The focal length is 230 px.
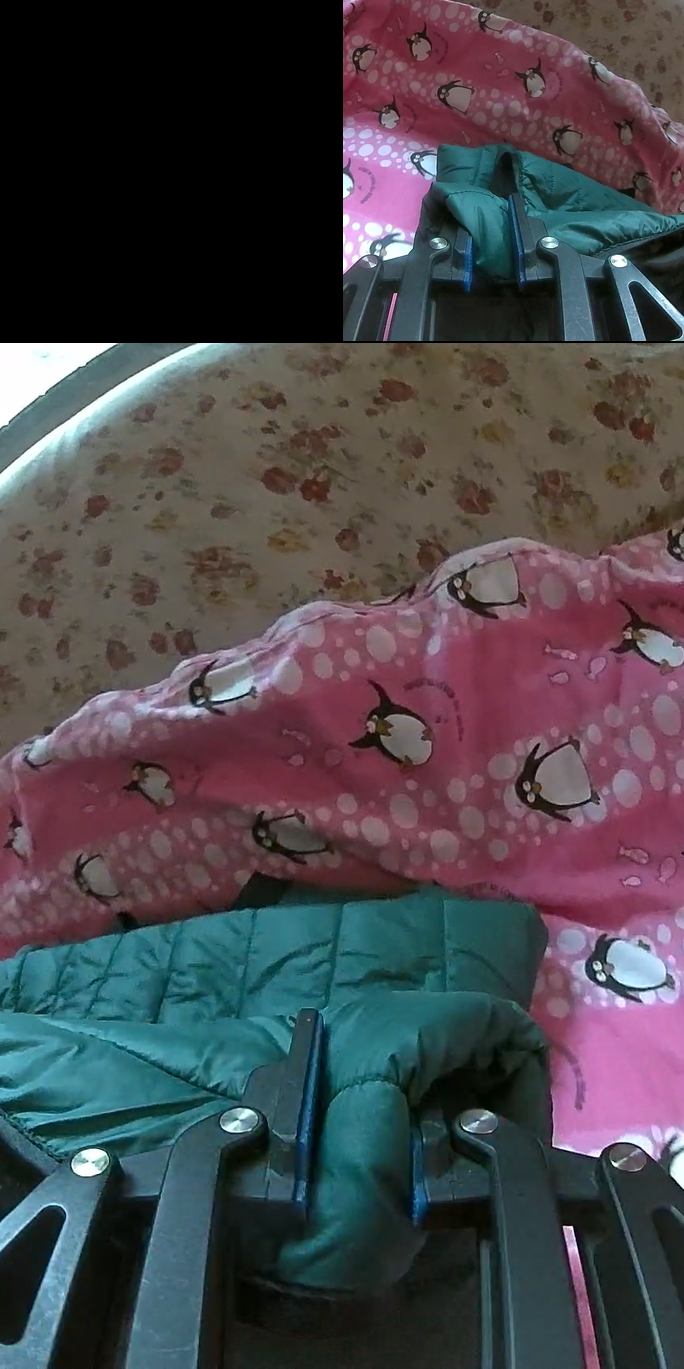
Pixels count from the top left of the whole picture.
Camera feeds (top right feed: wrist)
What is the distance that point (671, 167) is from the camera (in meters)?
0.39

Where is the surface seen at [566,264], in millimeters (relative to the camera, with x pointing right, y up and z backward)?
(18, -32, -71)

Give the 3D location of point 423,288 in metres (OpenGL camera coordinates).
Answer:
(-0.026, -0.036, -0.057)

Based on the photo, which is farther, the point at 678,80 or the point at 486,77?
the point at 678,80

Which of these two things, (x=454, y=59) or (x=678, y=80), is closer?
(x=454, y=59)

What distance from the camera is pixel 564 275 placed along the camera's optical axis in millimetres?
66

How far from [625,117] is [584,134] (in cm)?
8.3

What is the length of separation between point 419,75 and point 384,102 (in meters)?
0.07

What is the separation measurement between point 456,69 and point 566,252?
0.994ft

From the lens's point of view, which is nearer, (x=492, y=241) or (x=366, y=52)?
(x=492, y=241)

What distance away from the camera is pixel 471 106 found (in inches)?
12.57

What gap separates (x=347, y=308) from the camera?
46mm

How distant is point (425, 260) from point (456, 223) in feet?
0.09

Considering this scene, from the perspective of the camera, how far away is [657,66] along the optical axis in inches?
13.29

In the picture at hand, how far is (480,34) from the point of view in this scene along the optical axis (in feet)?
0.92

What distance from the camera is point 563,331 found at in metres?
0.04

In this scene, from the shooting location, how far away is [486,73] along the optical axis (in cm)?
31.1
